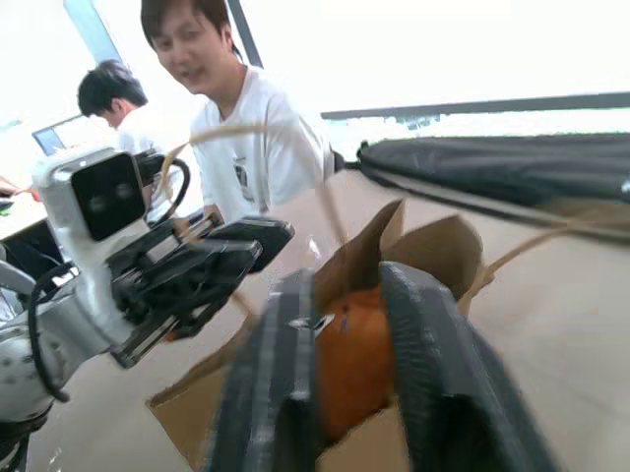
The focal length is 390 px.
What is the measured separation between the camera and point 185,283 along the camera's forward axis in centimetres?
20.9

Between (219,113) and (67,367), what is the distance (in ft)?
2.364

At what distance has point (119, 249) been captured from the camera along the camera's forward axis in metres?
0.217

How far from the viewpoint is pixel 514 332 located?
31.8 cm

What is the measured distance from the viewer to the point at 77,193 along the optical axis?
201 mm

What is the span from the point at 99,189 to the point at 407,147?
0.591 meters

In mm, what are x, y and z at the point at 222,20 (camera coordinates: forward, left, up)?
(799, 183, 451)

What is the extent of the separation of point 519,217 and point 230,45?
26.76 inches

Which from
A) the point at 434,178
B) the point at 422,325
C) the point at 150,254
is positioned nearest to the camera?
the point at 422,325

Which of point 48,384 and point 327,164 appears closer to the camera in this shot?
point 48,384

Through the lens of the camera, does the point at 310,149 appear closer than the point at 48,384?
No

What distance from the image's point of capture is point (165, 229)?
0.711 ft

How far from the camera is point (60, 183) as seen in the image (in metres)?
0.196

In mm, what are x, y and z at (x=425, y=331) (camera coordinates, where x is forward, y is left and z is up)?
(67, -20, -17)

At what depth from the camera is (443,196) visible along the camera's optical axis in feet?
1.853

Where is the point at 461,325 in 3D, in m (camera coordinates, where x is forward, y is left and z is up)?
(0.069, -0.027, -0.016)

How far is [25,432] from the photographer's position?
27.0cm

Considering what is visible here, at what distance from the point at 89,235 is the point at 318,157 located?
2.279 feet

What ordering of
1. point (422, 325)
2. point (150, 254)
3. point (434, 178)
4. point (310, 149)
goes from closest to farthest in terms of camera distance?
point (422, 325) < point (150, 254) < point (434, 178) < point (310, 149)

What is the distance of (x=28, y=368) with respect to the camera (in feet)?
0.806

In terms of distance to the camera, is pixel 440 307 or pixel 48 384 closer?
pixel 440 307

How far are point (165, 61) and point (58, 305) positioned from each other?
0.709 meters

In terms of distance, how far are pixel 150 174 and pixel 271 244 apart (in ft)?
0.315
